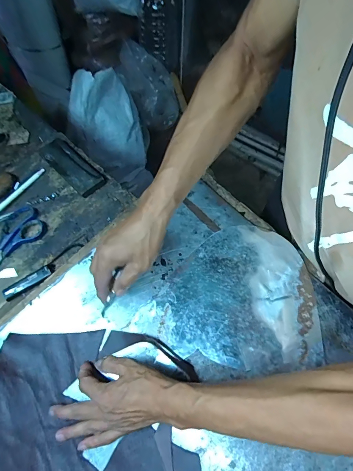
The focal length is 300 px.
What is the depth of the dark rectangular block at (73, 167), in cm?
58.1
